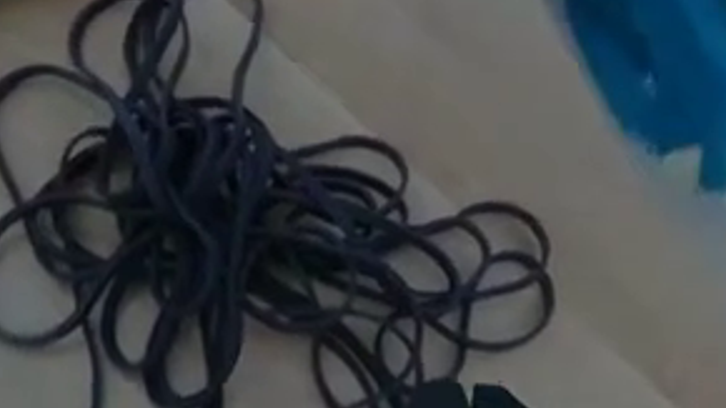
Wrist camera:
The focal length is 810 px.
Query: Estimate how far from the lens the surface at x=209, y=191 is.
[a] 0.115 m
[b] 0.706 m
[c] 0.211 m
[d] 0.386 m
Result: [c] 0.211 m
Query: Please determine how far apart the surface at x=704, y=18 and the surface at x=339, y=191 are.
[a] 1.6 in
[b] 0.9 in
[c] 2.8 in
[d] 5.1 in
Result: [d] 5.1 in
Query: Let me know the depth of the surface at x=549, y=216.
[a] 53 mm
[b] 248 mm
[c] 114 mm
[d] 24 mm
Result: [b] 248 mm
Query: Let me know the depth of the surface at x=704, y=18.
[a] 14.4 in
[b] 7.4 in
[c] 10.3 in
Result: [c] 10.3 in
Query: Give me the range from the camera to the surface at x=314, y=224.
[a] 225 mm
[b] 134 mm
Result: [a] 225 mm
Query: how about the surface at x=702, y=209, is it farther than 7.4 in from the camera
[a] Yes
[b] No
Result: [a] Yes
